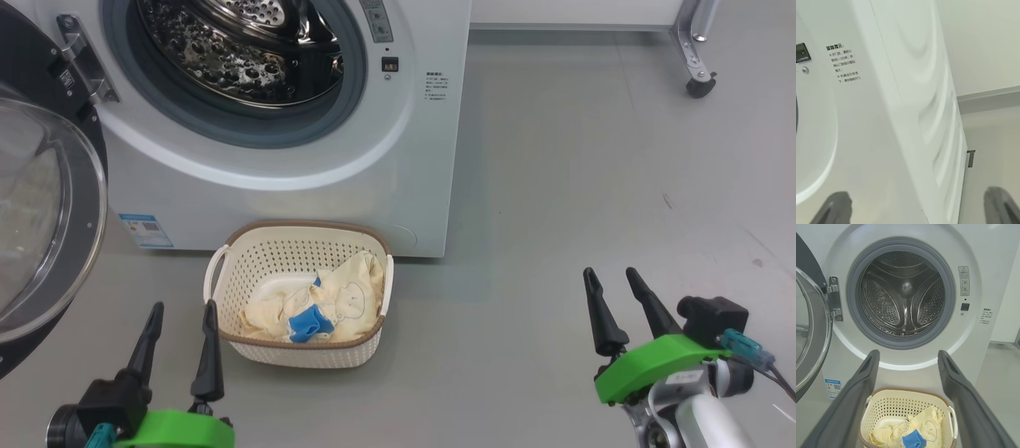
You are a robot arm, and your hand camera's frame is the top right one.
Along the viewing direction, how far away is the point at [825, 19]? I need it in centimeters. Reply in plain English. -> Looking through the camera, the point at [825, 19] is about 39.0 centimeters away.
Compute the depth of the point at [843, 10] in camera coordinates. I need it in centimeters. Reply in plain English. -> In camera coordinates, the point at [843, 10] has a depth of 38.1 centimeters.
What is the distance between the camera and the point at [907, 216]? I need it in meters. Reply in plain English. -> The point at [907, 216] has a depth from the camera of 0.523 meters.
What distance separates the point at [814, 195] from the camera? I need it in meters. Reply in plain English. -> The point at [814, 195] sits 0.544 meters from the camera.
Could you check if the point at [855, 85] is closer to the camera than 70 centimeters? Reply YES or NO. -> YES
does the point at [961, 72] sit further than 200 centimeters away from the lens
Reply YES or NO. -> NO
